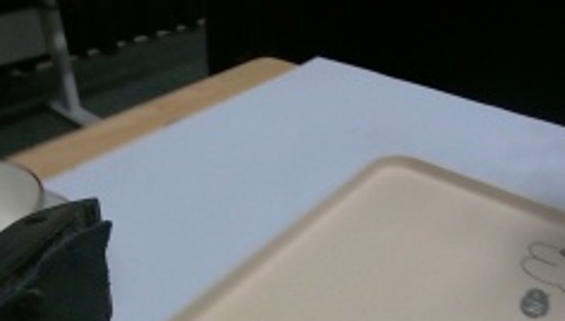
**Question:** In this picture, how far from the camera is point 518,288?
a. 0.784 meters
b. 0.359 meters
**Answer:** b.

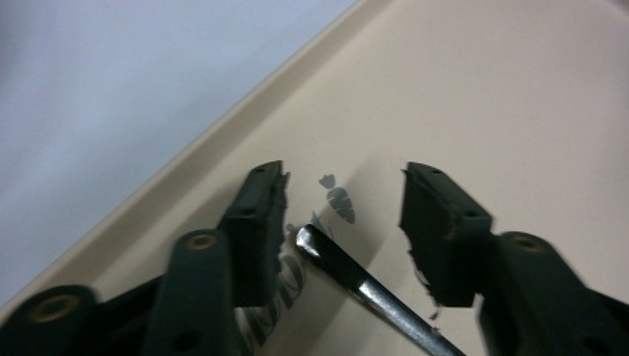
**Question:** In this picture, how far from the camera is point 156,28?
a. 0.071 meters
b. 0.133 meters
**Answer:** b.

